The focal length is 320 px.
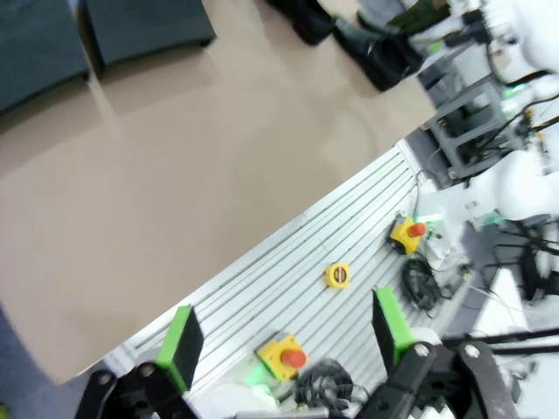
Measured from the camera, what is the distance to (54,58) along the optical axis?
1.119ft

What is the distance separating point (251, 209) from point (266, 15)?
501mm

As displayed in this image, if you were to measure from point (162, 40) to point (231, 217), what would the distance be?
324mm

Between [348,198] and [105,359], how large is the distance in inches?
26.81

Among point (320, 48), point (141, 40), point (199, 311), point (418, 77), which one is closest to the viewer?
point (141, 40)

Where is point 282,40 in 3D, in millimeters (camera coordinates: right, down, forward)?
(3, -412, 672)

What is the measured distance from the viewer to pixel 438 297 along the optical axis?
0.870 m

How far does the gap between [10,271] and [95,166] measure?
206 millimetres

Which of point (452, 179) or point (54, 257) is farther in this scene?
point (452, 179)

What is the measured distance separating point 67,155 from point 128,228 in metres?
0.151

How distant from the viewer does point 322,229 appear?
0.767 meters

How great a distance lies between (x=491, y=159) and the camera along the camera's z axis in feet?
7.533

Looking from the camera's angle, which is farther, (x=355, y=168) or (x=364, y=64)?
(x=364, y=64)

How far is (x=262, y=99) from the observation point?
59.9 centimetres

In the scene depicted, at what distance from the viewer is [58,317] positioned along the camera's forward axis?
34.3cm

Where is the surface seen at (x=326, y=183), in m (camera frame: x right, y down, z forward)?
(0.090, -0.062, 0.625)

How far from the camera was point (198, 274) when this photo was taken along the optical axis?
0.460m

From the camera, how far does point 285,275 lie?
68.9 centimetres

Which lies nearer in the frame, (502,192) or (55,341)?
(55,341)

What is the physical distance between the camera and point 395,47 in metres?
0.793

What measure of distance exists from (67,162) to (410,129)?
828 mm

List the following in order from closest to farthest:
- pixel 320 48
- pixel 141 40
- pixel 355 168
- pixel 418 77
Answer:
pixel 141 40 < pixel 355 168 < pixel 320 48 < pixel 418 77

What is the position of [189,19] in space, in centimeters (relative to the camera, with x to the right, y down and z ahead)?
(-16.3, -34.8, 47.5)
